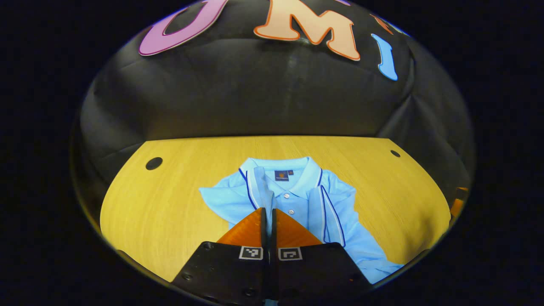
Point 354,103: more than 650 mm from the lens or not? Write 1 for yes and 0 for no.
0

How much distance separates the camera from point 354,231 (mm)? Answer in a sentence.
From the lens, point 354,231 is about 146 mm away.

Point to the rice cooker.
The camera can't see the rice cooker from here.

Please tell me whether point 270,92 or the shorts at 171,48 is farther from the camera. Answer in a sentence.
I'd need a view that shows the shorts, and this one doesn't.

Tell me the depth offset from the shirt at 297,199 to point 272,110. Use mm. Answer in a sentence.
The depth gap between the shirt at 297,199 and the farther point 272,110 is 137 mm.

